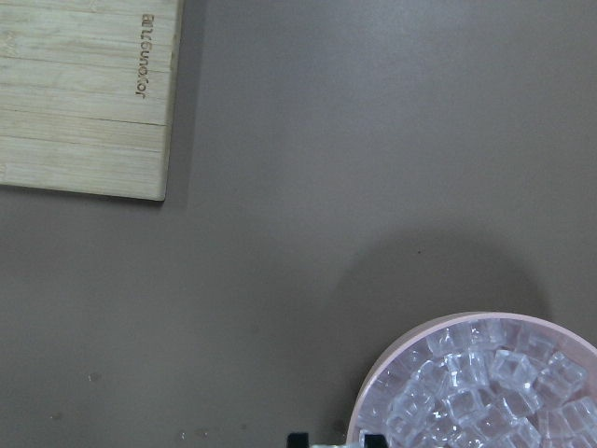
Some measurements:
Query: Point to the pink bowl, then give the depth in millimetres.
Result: (371,398), 306 millimetres
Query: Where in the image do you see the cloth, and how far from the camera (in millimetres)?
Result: I can't find the cloth in this picture.
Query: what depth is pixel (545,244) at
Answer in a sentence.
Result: It's 372 millimetres away.
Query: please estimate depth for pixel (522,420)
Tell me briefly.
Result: Depth: 325 millimetres.
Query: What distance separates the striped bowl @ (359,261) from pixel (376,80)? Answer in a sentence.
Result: I can't tell, because I don't see any striped bowl.
